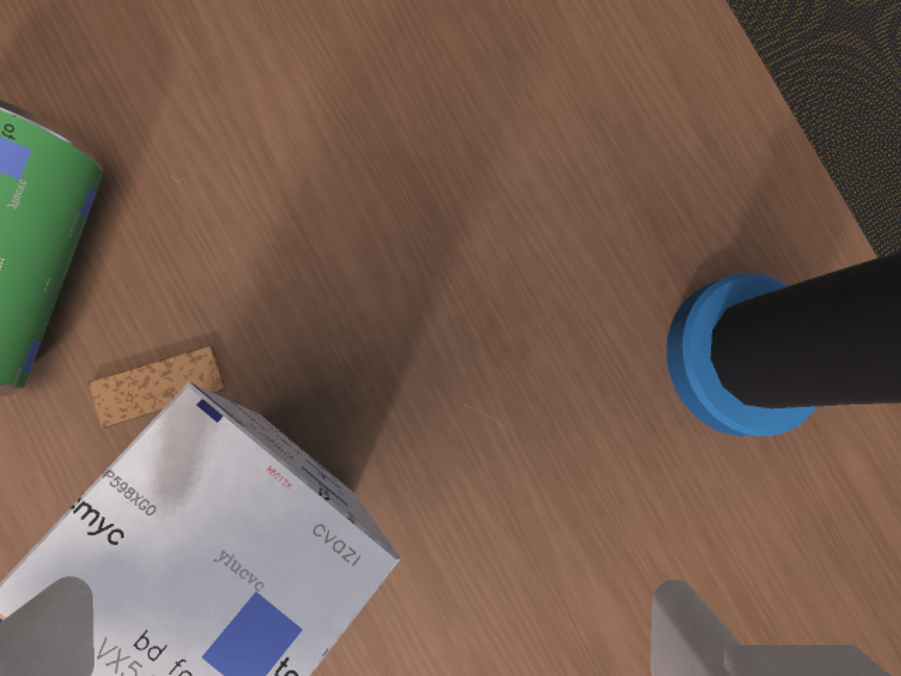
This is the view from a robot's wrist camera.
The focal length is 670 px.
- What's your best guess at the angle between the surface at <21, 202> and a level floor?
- 44°
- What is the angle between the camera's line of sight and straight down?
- 14°
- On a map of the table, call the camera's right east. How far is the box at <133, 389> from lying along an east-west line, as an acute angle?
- 19°
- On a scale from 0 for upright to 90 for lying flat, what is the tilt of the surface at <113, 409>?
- 90°
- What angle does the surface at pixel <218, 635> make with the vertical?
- 90°
